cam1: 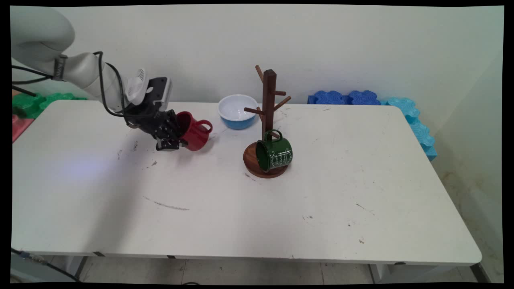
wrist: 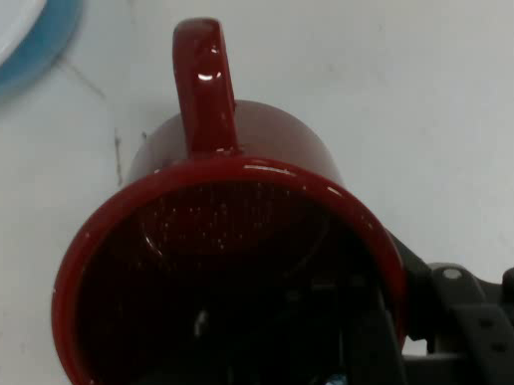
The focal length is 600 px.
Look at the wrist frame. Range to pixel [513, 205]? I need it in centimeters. 27.3
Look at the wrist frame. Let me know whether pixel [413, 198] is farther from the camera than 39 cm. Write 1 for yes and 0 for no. 0
